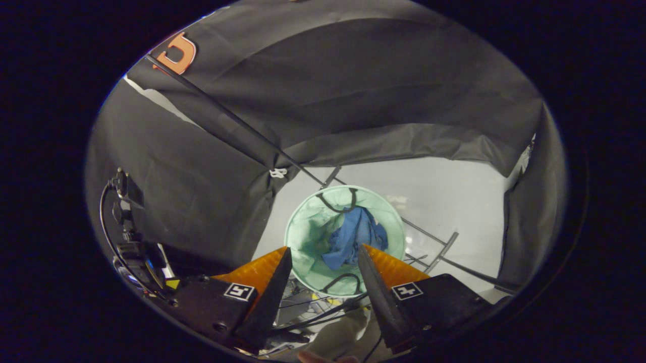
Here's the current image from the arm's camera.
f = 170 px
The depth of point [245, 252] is 1077 mm.
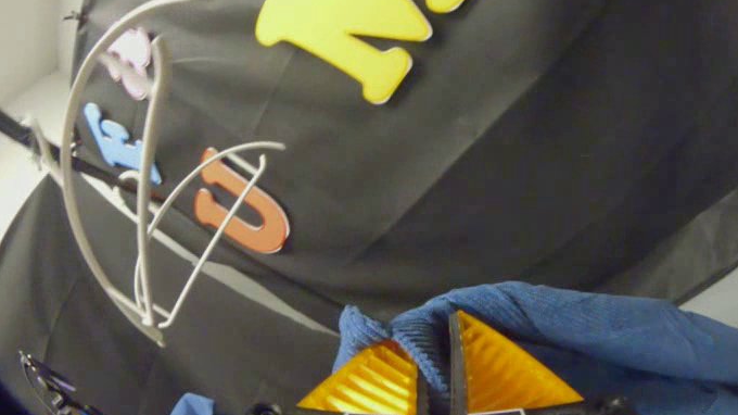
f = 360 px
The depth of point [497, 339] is 112 mm.
